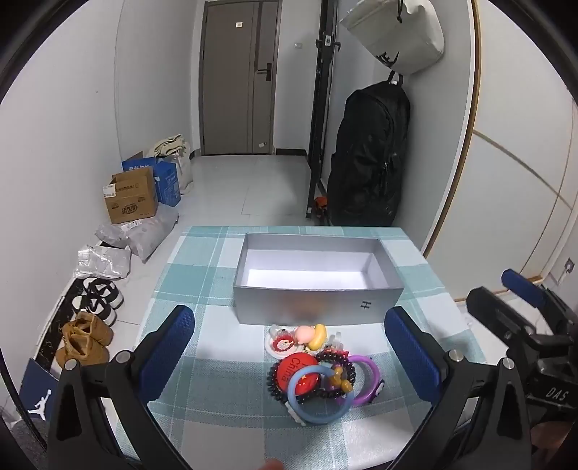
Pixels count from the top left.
distance from camera to the spot at (119, 251):
82.7 centimeters.
distance from camera to the spot at (304, 252):
30.3 centimeters.
distance from camera to the spot at (305, 315):
23.5 centimeters.
distance from camera to the spot at (342, 252):
30.5 centimeters.
